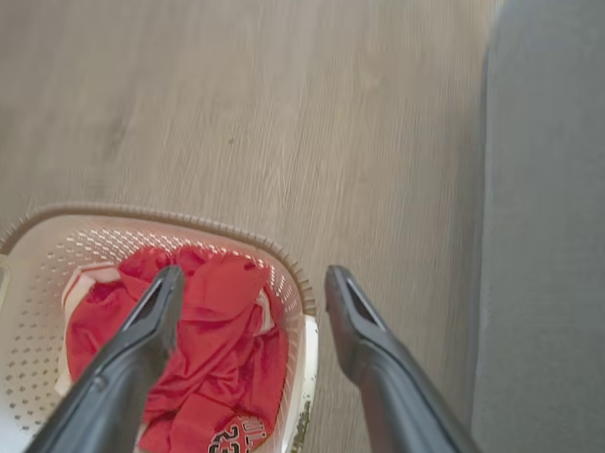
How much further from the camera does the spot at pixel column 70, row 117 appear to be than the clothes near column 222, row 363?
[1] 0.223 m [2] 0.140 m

2

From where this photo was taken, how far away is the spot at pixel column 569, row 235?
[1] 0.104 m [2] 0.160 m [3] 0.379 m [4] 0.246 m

4

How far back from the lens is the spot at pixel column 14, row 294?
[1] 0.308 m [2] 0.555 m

1

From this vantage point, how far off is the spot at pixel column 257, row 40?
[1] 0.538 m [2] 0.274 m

1

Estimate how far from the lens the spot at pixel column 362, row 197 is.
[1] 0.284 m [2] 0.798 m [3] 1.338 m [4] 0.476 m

4

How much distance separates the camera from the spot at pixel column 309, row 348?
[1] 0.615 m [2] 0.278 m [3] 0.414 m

2

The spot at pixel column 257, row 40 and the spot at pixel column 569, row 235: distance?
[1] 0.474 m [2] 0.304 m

1

